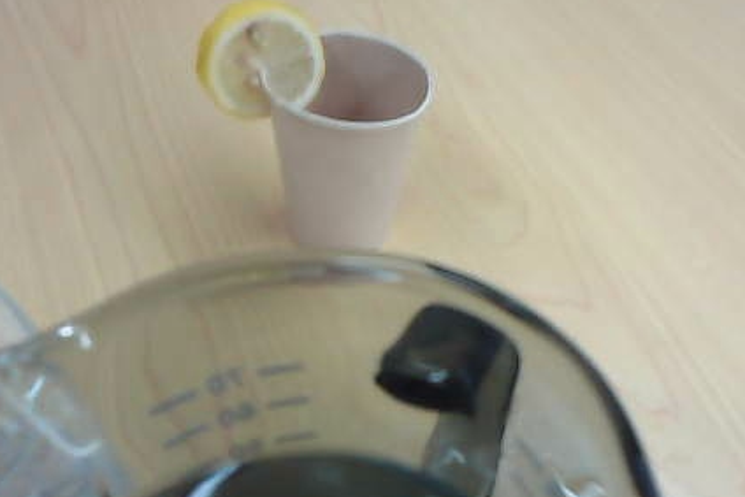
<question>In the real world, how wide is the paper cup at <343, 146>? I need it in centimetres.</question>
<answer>6.2 centimetres</answer>
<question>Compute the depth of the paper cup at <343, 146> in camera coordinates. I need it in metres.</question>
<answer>0.342 metres</answer>
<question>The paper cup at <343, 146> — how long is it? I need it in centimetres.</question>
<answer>10.5 centimetres</answer>
